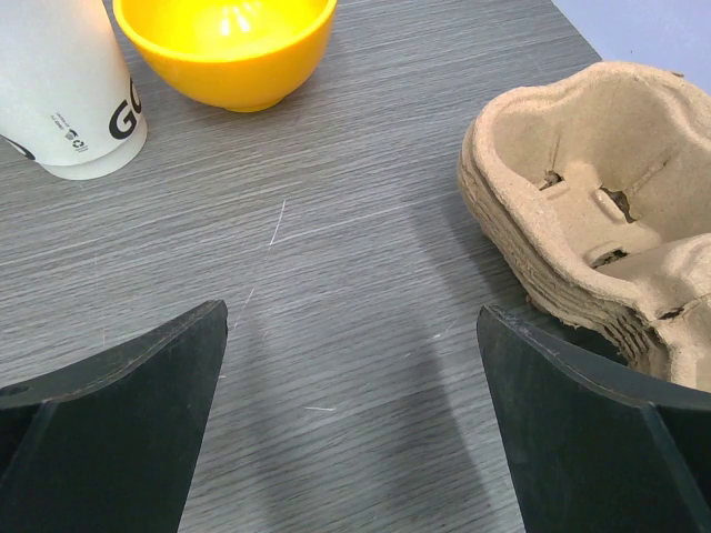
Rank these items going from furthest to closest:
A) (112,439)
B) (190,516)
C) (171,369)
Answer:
(190,516) > (171,369) > (112,439)

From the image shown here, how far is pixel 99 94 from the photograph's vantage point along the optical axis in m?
0.199

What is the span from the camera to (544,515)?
0.098m

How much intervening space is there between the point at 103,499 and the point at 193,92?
19.6 cm

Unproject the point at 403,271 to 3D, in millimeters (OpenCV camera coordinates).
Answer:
(23, 3, 213)

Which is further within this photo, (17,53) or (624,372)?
(17,53)

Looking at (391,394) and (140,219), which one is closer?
(391,394)

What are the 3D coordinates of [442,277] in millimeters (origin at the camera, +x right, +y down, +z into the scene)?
(42, 5, 213)

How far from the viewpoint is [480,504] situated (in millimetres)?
165

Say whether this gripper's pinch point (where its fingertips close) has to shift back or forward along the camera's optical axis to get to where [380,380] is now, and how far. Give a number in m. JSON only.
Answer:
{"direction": "forward", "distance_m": 0.038}

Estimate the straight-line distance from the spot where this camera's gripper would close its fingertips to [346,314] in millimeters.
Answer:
53

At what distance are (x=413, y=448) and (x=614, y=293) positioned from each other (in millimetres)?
95

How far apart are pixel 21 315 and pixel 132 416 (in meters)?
0.153

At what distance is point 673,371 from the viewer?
12.9 cm

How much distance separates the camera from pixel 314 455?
0.173 m

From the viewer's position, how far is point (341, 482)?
0.168 meters

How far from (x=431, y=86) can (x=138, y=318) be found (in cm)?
21.9

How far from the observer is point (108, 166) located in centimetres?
23.1

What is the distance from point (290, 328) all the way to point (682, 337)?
14.7 cm

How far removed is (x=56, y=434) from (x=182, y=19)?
0.258 meters

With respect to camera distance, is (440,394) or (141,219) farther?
(141,219)

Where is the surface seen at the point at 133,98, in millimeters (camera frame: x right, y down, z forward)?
(-117, -88, 227)

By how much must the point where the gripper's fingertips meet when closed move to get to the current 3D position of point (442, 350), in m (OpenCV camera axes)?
(0.041, 0.020, 0.045)

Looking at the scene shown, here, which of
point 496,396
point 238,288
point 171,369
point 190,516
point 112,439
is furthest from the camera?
point 238,288

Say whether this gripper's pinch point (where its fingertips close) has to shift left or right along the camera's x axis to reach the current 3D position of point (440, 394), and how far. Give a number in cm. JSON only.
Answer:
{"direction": "right", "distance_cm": 3.8}

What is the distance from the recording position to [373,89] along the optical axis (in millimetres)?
275

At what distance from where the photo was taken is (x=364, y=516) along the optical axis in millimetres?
163
